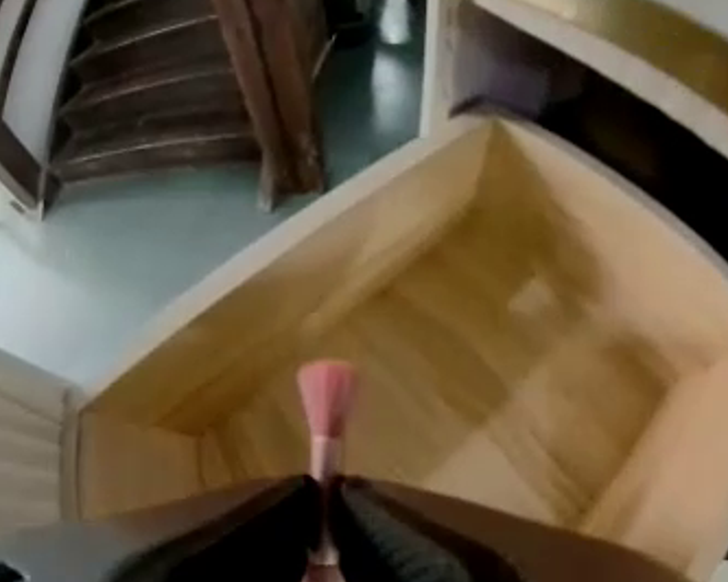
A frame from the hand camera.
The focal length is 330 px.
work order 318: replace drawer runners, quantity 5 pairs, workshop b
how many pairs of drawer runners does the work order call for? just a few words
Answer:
5 pairs
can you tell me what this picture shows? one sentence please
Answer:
a gripper holds a small pink brush over an open, light wooden drawer, with dark wooden stairs and a blue-green floor in the background.
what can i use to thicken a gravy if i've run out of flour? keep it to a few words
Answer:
a cornstarch slurry
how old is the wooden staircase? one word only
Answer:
unknown
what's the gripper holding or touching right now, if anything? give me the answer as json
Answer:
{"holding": "small pink brush"}
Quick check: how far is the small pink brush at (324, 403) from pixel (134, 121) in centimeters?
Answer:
143.3 cm.
